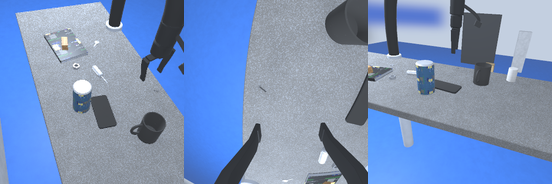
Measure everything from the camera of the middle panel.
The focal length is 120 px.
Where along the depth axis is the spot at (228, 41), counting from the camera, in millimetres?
Estimated at 1011 millimetres.
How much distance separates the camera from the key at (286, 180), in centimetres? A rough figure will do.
Estimated at 38 centimetres.
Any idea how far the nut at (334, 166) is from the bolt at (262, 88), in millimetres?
About 348 millimetres apart.
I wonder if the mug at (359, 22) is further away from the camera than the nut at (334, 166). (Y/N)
N.
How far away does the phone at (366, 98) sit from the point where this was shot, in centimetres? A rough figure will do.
23 centimetres or so.
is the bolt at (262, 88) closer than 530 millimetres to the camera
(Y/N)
Y.
